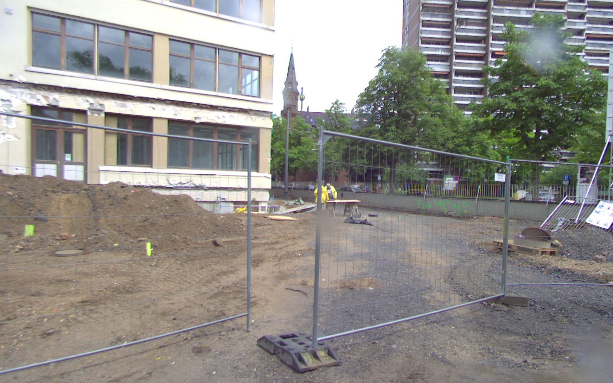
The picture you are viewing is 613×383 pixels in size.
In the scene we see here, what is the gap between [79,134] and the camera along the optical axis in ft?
65.5

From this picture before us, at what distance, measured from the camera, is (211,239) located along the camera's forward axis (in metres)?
9.96

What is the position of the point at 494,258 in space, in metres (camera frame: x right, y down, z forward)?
(4.28, 1.46, 8.72)

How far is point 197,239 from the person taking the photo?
10.7 m

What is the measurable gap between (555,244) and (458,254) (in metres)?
2.40

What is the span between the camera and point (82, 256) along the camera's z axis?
25.1ft

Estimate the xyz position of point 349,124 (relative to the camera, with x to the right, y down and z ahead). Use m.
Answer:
(4.80, -7.11, 43.59)

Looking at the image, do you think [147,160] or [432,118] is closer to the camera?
[147,160]

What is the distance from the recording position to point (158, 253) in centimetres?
830

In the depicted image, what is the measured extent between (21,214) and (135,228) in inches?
101

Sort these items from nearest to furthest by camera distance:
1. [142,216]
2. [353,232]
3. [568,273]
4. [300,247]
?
[568,273]
[300,247]
[142,216]
[353,232]

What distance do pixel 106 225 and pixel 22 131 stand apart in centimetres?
1228

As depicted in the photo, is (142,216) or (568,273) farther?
(142,216)

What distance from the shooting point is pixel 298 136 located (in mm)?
51407

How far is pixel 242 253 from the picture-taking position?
8625mm

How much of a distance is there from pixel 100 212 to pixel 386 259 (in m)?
7.47

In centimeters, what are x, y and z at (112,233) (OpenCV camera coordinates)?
(-444, 94, 934)

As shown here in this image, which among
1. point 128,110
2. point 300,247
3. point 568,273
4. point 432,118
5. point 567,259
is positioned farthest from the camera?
point 432,118

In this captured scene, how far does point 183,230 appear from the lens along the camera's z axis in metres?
10.9

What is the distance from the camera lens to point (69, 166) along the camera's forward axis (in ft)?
64.7

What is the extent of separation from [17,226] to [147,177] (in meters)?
11.2

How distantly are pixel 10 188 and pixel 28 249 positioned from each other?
3.13 m

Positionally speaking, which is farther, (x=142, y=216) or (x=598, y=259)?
(x=142, y=216)
